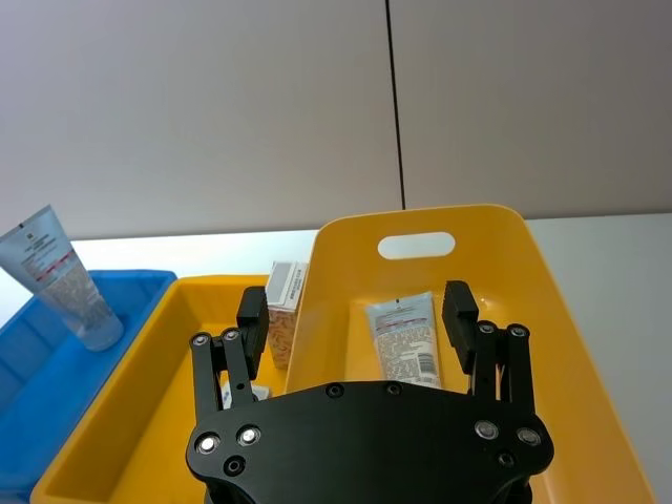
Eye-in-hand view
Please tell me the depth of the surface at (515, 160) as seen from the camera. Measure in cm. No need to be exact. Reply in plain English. From the lens, the surface at (515, 160) is about 49 centimetres away.
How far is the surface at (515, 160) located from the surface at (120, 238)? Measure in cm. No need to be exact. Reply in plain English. In the real scene, the surface at (515, 160) and the surface at (120, 238) are separated by 61 centimetres, point to point.
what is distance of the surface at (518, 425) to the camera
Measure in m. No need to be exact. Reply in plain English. The range from the camera to the surface at (518, 425) is 0.11 metres.
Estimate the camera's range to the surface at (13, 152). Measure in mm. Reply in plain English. Along the camera's viewing axis, the surface at (13, 152) is 585 millimetres out.
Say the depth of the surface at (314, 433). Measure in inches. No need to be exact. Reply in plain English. The surface at (314, 433) lies at roughly 4 inches from the camera.
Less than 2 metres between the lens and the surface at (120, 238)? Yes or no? yes
